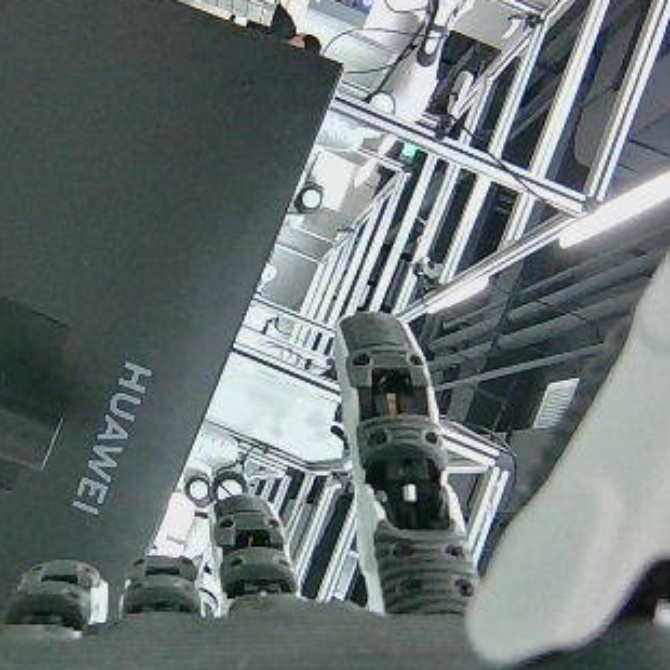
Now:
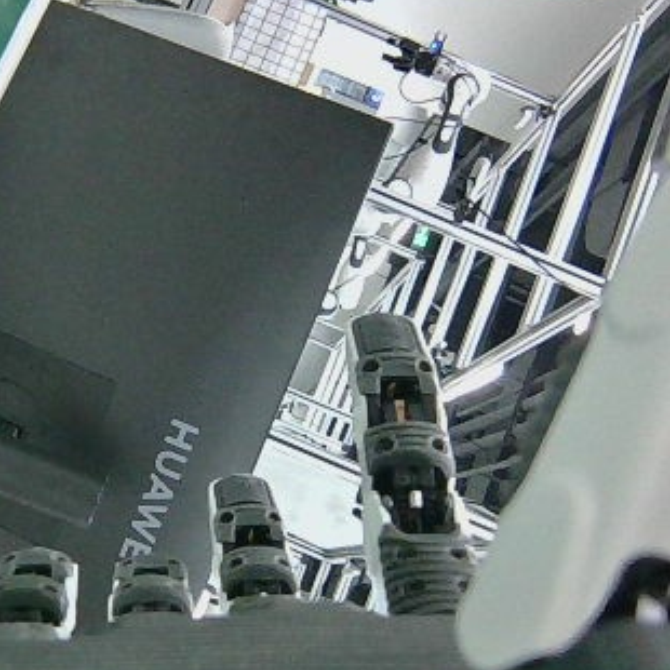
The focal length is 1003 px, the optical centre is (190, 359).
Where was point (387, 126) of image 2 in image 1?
[340, 67]
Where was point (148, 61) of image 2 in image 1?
[95, 0]
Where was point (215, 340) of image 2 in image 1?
[166, 284]
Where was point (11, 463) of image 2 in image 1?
out of view
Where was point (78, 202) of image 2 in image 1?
[28, 145]
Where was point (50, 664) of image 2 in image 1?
on the gripper
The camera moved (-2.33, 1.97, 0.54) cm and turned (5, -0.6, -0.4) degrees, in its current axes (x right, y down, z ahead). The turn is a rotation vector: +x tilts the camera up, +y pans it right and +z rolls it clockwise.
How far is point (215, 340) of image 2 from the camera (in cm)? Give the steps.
In image 1: (166, 284)
Lens distortion: small
Corrected for the turn = (166, 284) rotated by (-5, 0.6, 0.4) degrees = (177, 372)
Shift in x = 177 - 215 = -38 px
Pixels from centre = 177 - 190 = -13 px
Depth = (focal length * move right - pixels from centre * move ahead) / shift = (1003 * (-2.33) - (-13) * 0.54) / (-38) = (-2336.99 - (-7.02)) / (-38) = -2329.97 / (-38) = 61.3 cm
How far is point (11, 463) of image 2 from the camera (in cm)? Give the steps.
In image 1: out of view, so can't triangulate
Estimated depth ≈ 56.7 cm
